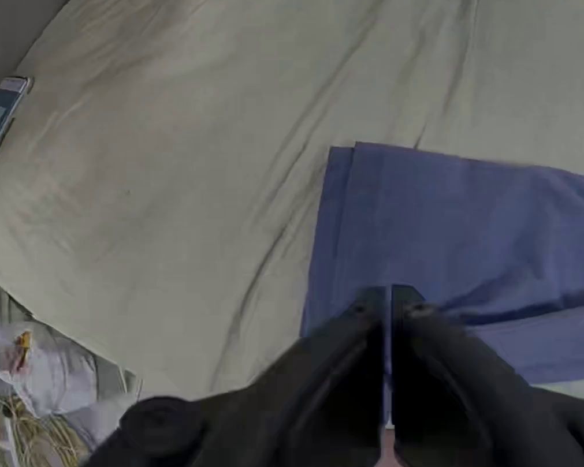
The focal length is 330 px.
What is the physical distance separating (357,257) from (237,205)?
0.287ft

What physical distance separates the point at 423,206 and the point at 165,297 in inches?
7.32

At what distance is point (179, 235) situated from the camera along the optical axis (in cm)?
22.5

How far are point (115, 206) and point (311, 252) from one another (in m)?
0.152

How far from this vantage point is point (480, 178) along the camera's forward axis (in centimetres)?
21.5

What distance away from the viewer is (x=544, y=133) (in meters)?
0.221

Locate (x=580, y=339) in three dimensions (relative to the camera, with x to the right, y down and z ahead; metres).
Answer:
(0.201, 0.096, 0.175)

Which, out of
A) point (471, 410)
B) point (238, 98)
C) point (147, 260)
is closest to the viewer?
point (471, 410)

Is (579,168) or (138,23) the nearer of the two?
(579,168)

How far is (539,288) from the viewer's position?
0.189 metres

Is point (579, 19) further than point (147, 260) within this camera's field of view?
Yes

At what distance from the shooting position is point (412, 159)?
0.224 metres

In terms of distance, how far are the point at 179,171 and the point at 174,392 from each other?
15.2 cm

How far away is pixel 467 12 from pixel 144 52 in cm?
35.0

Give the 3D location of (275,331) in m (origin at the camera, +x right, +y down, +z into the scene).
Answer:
(-0.012, 0.061, 0.203)

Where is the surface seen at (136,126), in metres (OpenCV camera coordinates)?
(-0.135, -0.080, 0.253)

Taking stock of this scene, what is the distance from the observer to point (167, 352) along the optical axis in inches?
8.10

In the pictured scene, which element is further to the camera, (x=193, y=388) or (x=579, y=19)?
(x=579, y=19)

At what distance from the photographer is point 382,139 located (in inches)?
9.11

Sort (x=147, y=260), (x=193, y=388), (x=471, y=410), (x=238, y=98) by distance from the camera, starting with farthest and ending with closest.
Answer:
1. (x=238, y=98)
2. (x=147, y=260)
3. (x=193, y=388)
4. (x=471, y=410)

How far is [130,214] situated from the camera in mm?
233

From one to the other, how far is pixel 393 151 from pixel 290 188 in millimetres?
80

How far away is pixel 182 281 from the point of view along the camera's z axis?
217 mm
